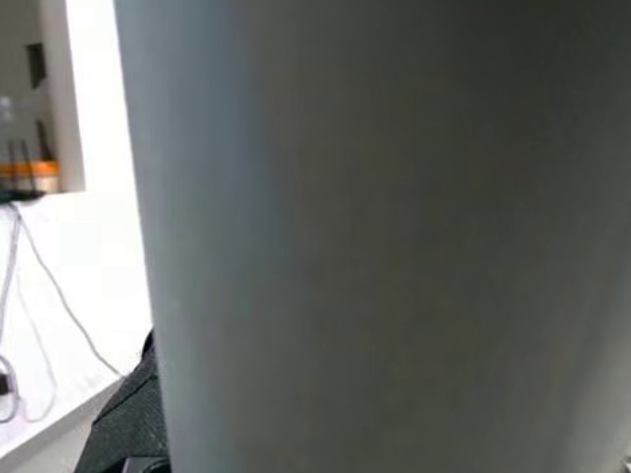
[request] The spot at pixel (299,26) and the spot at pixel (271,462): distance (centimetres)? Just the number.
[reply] 4
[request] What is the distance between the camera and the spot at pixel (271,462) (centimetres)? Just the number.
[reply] 5
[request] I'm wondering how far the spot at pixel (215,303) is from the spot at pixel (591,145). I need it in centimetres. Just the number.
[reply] 3
